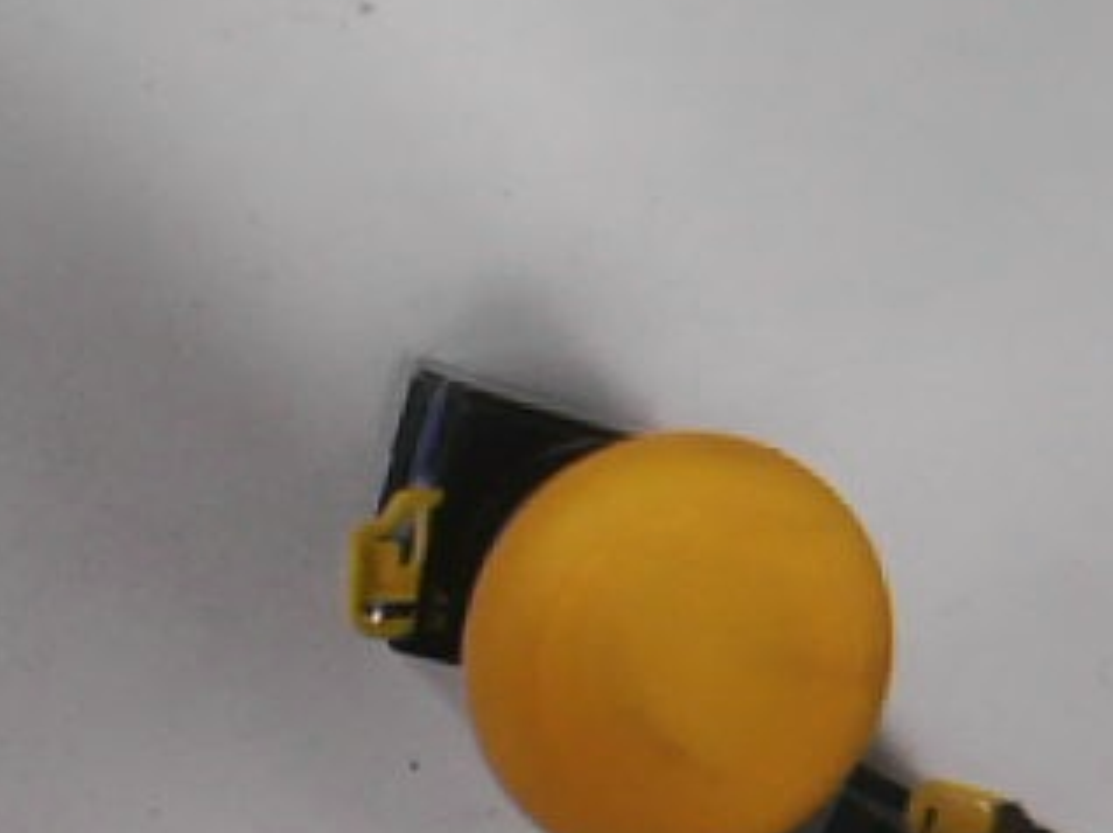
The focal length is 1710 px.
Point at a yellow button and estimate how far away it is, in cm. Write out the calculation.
Pixel: (677, 645)
Endpoints: (463, 651), (890, 651)
Size in the image = 890 - 463 = 427 px
Physical size: about 3.8 cm
Depth = focal length * physical size / size in the image = 1710 * 3.8 / 427 = 15.2 cm
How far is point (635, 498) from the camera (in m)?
0.144
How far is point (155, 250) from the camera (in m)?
0.202
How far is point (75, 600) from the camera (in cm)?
20.7
